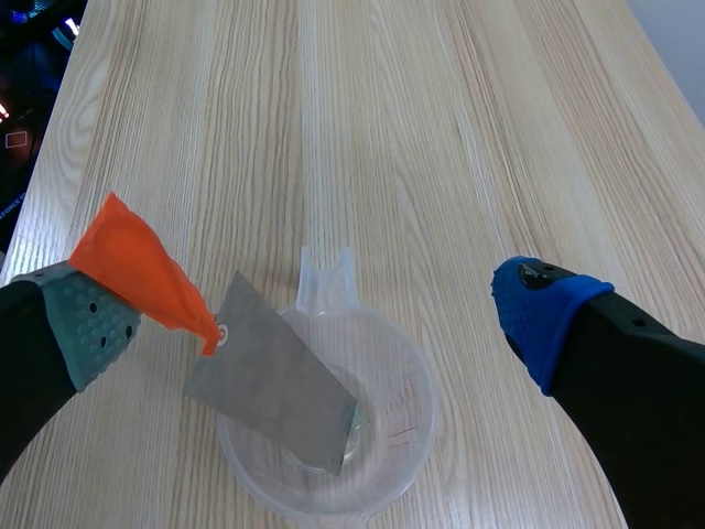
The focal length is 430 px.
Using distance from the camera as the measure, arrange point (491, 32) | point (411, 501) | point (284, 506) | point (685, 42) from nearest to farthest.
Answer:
point (284, 506) < point (411, 501) < point (491, 32) < point (685, 42)

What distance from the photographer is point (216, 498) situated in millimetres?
236

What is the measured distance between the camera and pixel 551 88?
42.5 centimetres

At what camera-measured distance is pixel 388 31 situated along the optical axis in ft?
1.446

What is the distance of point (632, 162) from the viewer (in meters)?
0.388

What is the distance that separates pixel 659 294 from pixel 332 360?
254 mm

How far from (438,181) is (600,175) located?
0.489ft

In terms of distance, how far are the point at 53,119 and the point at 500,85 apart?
0.397 m

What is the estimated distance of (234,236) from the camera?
313 millimetres

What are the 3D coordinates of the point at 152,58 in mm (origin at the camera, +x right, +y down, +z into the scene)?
(-187, -185, 387)

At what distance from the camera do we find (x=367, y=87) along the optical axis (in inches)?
15.72

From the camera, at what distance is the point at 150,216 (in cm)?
31.4

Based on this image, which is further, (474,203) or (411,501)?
(474,203)

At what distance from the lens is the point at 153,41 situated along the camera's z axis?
39.8 centimetres

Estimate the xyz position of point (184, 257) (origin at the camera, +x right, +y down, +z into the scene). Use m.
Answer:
(-0.122, -0.003, 0.301)

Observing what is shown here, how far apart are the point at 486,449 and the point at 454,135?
257mm

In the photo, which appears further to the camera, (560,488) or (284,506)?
(560,488)

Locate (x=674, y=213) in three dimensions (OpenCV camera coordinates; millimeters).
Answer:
(271, -42, 365)

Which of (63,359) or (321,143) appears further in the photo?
(321,143)

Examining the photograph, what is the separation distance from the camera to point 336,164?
353 millimetres

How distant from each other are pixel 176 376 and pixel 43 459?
79 mm

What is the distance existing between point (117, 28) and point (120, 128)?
12.8 centimetres

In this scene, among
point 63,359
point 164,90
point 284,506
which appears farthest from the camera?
point 164,90
